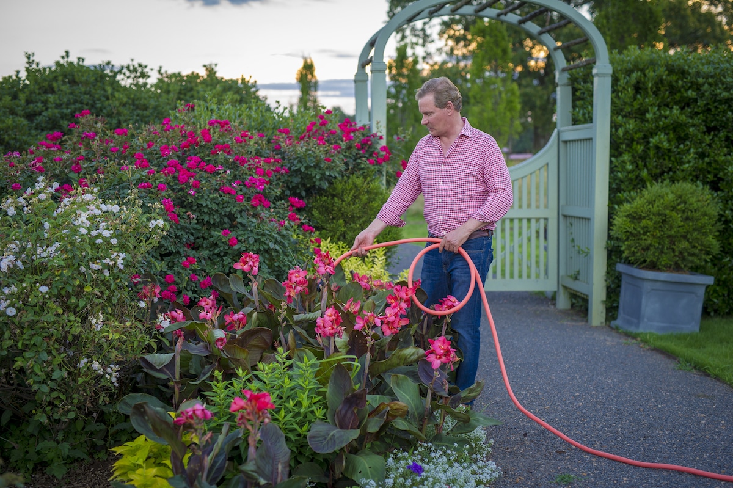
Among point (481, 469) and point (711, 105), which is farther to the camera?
point (711, 105)

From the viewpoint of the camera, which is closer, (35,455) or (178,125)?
(35,455)

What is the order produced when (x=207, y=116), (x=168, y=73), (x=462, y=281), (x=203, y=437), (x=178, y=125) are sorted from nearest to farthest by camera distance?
1. (x=203, y=437)
2. (x=462, y=281)
3. (x=178, y=125)
4. (x=207, y=116)
5. (x=168, y=73)

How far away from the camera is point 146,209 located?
3.59 meters

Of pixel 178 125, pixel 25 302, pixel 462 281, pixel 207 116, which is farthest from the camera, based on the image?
pixel 207 116

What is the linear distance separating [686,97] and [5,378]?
202 inches

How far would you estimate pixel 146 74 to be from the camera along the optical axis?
314 inches

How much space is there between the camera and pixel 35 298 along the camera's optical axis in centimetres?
214

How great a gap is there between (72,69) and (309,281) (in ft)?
18.6

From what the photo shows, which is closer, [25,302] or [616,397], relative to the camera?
[25,302]

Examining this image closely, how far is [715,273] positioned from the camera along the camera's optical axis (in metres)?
4.86

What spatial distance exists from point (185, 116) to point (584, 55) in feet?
13.4

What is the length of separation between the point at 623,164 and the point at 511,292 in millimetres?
2106

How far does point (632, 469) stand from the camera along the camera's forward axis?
2553 mm

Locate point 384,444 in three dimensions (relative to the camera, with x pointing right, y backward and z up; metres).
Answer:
(0.08, -2.44, -0.84)

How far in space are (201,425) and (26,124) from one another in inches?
233

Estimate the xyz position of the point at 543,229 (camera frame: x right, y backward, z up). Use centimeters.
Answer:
(177, -581, 15)

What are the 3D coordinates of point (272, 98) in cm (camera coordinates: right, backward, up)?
(-112, -696, 174)

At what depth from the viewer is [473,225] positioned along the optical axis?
2.78m

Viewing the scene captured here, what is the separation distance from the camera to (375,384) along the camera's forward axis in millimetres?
2590

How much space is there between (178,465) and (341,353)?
32.2 inches

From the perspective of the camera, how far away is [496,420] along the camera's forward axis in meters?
2.48

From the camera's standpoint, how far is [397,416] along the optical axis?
2.29m
